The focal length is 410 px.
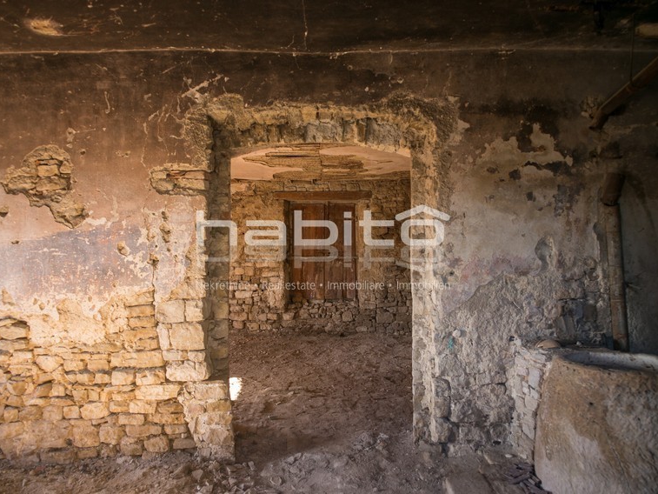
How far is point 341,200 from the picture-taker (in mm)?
7243

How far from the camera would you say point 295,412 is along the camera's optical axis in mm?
3859

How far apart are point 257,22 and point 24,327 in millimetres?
2612

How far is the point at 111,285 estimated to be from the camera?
2901 millimetres

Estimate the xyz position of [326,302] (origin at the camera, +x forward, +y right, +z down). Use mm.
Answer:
(7293, -50, 971)

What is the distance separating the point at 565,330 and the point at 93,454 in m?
3.44

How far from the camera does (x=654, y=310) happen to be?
2942 mm

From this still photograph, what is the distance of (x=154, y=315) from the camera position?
9.53ft

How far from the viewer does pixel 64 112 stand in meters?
2.91

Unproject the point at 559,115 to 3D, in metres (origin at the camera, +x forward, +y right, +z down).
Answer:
(2.99, 1.64, -0.94)

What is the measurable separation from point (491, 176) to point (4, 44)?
347 centimetres

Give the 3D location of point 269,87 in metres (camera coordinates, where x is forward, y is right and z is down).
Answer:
(2.98, -0.43, -1.15)

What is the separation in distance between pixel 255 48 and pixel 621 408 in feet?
10.1

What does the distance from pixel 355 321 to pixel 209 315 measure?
4.41m

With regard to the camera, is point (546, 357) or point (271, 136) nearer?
point (546, 357)

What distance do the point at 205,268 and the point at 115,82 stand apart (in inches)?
58.0

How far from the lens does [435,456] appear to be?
9.70 feet

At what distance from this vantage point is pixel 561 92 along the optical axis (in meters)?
2.99

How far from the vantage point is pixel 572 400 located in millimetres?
2268

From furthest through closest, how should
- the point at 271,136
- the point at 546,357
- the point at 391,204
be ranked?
1. the point at 391,204
2. the point at 271,136
3. the point at 546,357

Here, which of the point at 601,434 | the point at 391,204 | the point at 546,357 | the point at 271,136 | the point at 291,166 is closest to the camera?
the point at 601,434

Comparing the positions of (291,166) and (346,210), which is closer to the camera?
(291,166)
